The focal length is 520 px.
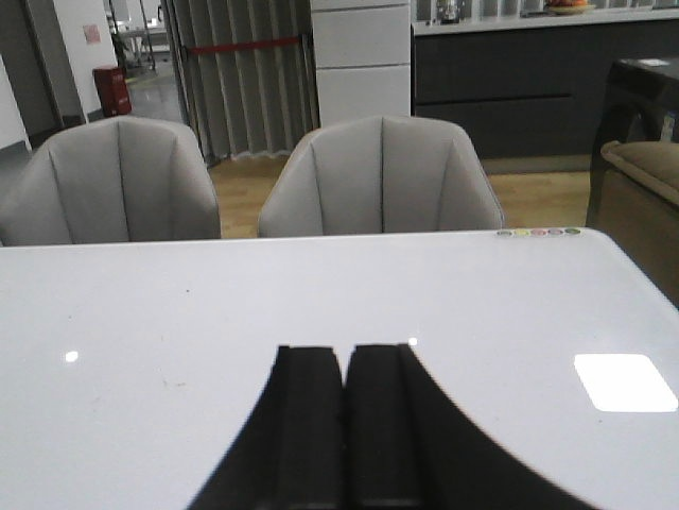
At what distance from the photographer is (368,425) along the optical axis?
0.317 ft

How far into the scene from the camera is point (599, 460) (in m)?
0.475

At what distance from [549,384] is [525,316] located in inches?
5.12

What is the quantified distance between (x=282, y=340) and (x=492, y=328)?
26.7 centimetres

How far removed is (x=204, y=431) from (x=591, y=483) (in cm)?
36.3

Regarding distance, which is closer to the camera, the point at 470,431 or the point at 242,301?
the point at 470,431

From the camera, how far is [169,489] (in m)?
0.474

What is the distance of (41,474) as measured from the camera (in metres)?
0.498

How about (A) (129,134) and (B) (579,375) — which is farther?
(A) (129,134)

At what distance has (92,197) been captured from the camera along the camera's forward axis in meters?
1.223

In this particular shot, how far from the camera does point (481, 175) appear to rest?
988mm

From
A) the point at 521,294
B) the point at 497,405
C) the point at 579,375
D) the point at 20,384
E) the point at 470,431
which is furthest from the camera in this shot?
the point at 521,294

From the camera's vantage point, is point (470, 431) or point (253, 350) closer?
point (470, 431)

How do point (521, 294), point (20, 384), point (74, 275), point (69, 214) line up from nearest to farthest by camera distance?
1. point (20, 384)
2. point (521, 294)
3. point (74, 275)
4. point (69, 214)

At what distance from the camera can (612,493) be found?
44.4 centimetres

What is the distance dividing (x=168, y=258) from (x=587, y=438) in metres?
0.675

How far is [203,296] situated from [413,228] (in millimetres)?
472

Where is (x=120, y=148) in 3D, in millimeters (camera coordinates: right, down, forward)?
(-502, -220, 1224)

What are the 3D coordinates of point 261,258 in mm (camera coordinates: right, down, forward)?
(-125, 26, 873)

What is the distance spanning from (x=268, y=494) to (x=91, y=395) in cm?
59.8

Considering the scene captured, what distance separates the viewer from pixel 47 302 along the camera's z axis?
2.586ft

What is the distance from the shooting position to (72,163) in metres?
1.199

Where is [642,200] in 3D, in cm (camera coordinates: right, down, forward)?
(86.3, -12.0, 148.6)
